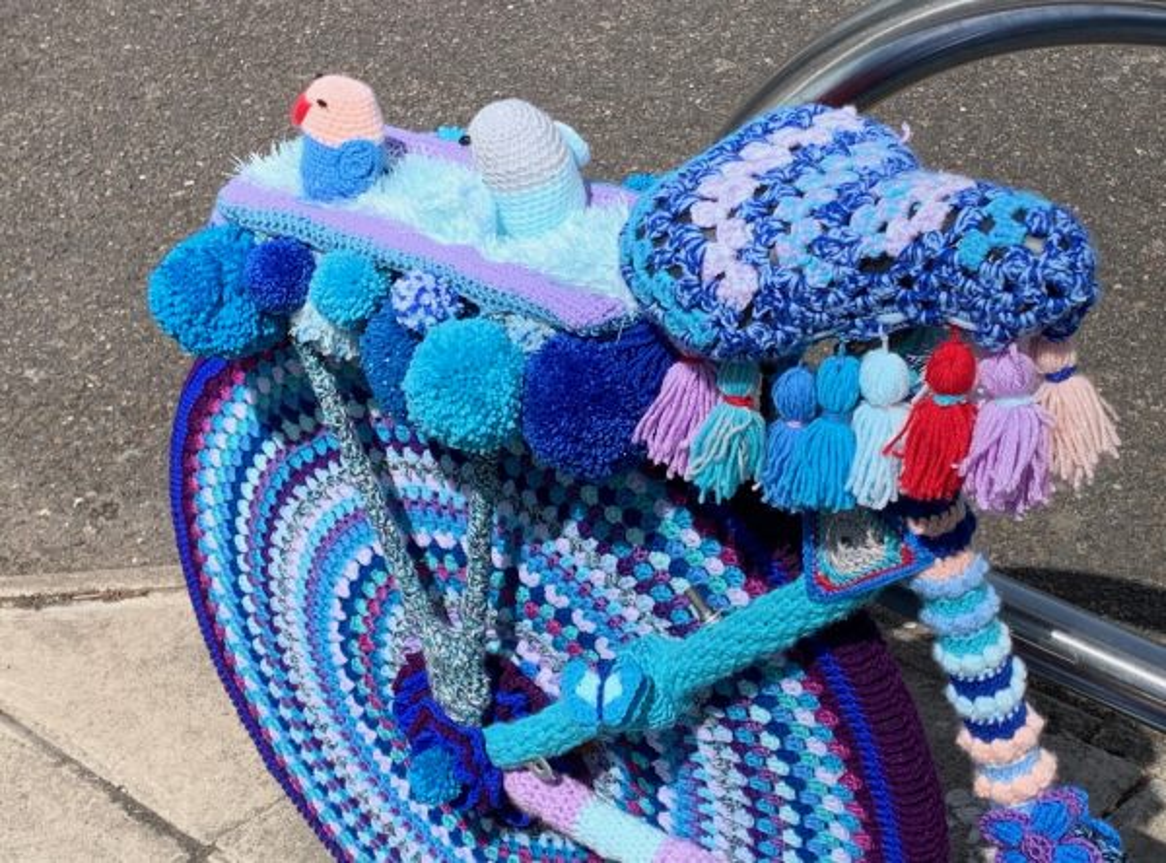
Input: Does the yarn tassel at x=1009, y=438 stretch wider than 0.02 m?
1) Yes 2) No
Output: 1) Yes
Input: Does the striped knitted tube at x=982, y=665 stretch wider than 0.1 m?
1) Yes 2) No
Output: 2) No
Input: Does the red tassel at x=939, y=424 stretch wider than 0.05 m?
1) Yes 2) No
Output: 2) No
